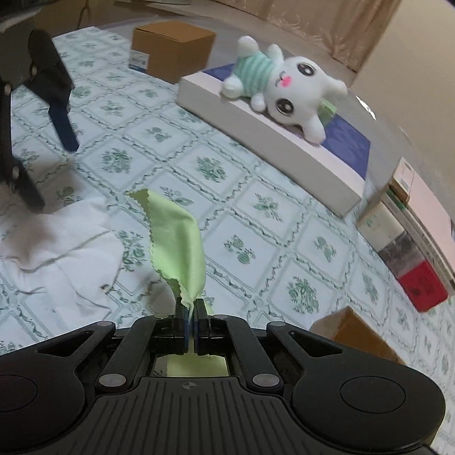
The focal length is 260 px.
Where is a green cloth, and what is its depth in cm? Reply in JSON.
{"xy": [176, 244], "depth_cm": 15.2}
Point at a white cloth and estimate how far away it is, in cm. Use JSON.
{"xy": [67, 253], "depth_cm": 25.3}
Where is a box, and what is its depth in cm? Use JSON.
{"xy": [168, 51], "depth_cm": 41.3}
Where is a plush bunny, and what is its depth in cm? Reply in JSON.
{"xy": [291, 87], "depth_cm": 31.2}
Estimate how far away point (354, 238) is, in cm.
35.4
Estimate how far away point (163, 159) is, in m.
0.351
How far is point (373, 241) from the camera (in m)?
0.363
